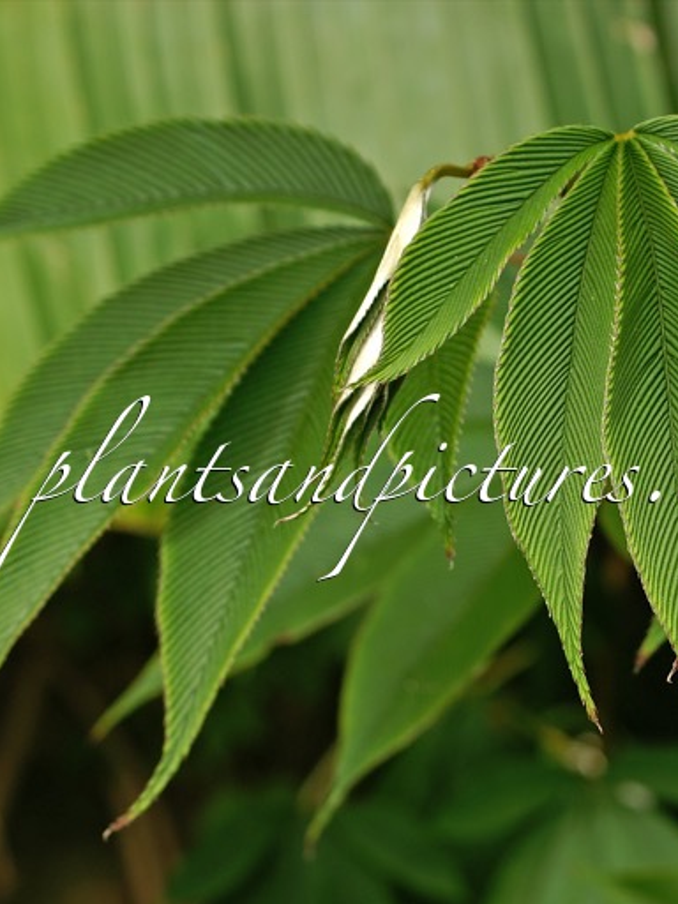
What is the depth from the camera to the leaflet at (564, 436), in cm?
67.5
